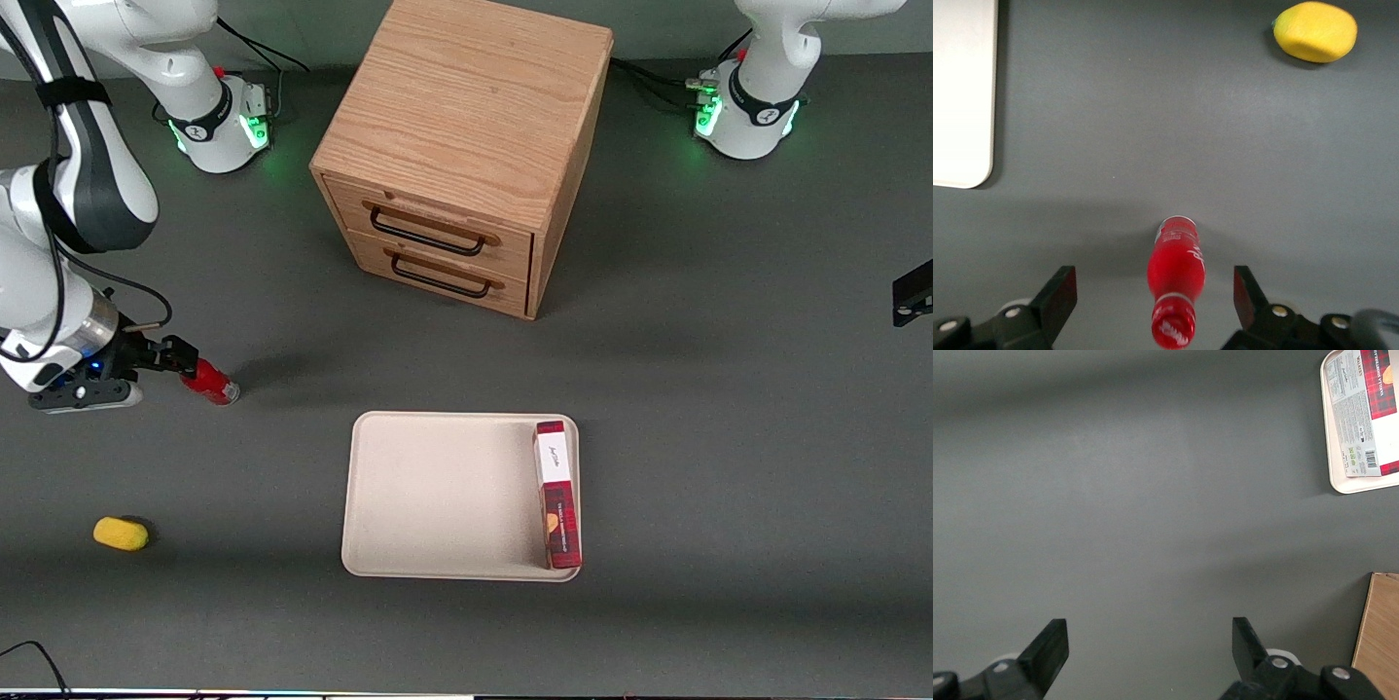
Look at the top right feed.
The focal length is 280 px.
> hmm, the bottle seen at (1177, 269)... left of my hand or right?
right
> What depth does the camera see the bottle seen at (1177, 269) at, in cm? Round it. Number only.
22
